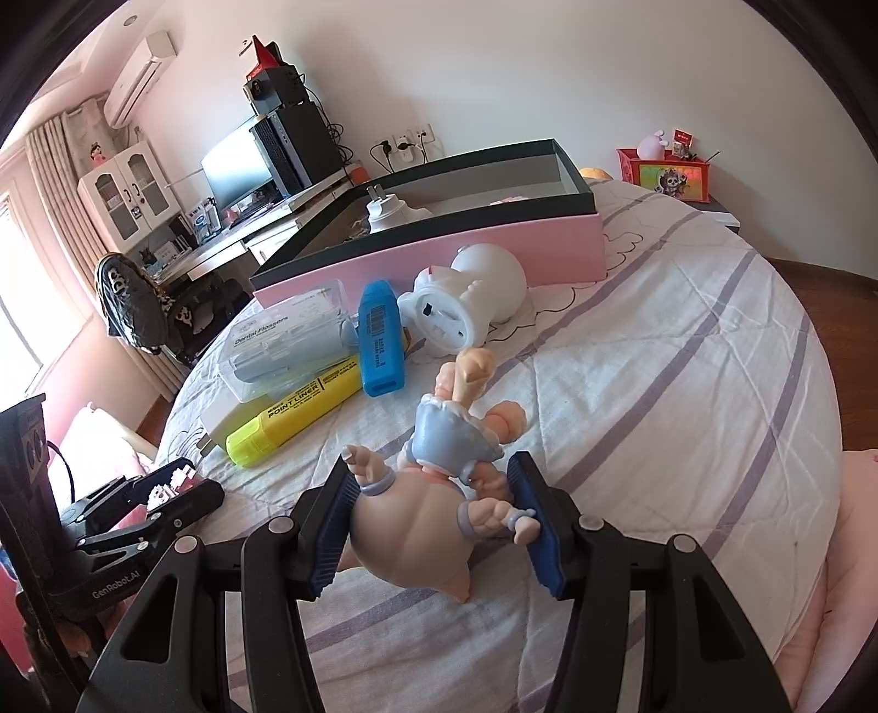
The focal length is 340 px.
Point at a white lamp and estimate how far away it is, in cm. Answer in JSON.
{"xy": [467, 302], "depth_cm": 15.3}
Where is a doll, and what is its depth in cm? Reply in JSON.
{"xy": [434, 488], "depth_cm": 9.0}
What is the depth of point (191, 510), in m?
0.143
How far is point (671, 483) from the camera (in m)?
0.097
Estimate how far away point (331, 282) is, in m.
0.210
